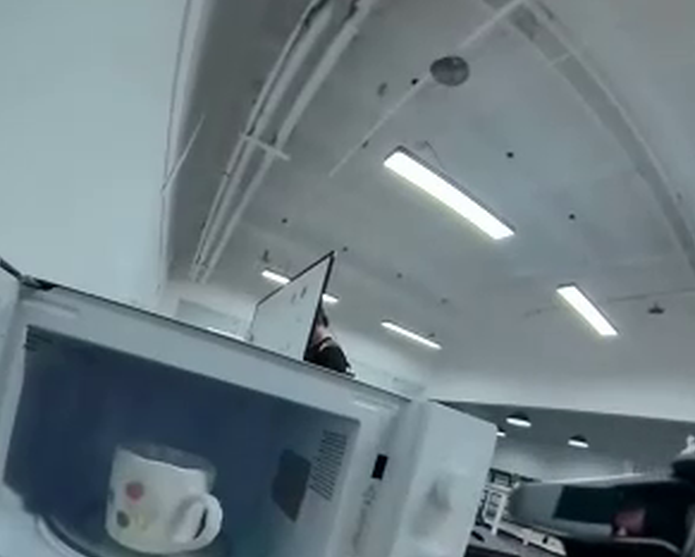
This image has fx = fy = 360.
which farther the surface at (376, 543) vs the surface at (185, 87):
The surface at (185, 87).
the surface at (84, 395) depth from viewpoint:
398 mm.
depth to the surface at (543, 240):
4293 mm.
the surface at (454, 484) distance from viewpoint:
279 mm.
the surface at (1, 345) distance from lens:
181 mm.
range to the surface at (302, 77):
2311 mm.
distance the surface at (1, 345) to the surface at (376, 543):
343 mm.
